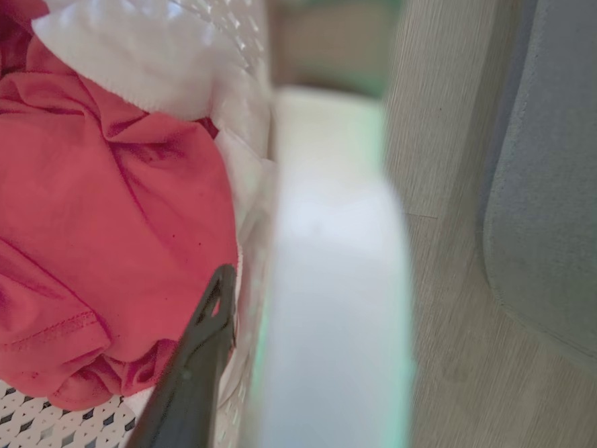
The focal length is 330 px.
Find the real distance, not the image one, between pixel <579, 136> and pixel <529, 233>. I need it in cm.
Roughly 6.8 cm.

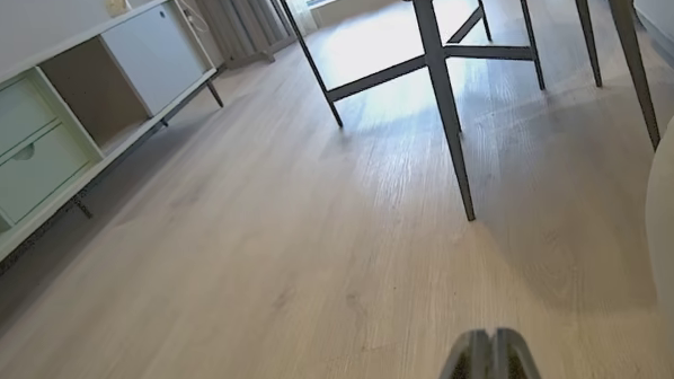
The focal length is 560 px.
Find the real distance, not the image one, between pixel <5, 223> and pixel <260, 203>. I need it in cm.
Roughly 70.0 cm.

